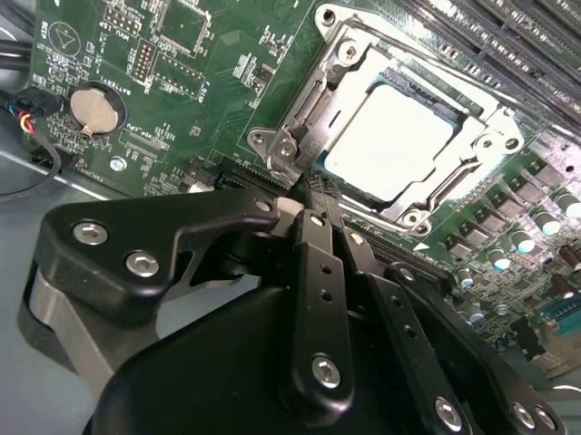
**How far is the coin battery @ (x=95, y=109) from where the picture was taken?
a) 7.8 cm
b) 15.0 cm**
b

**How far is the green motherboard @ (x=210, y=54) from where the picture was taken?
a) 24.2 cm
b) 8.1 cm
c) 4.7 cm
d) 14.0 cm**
d

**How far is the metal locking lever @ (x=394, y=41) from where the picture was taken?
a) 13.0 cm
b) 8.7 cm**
a

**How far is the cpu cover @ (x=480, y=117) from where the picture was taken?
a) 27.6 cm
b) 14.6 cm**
b

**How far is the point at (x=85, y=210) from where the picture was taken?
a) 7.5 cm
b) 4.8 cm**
a

